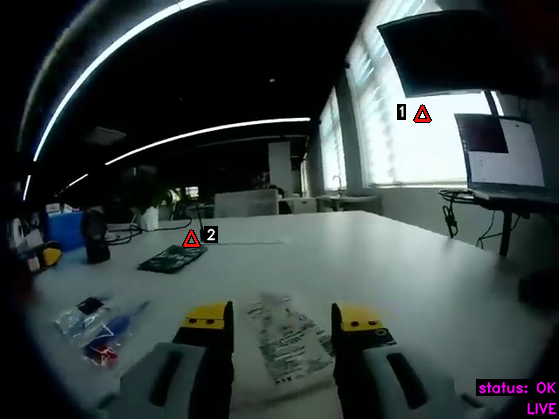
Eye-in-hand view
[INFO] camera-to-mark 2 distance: 22 inches
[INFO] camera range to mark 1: 36 inches
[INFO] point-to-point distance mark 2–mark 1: 61 inches
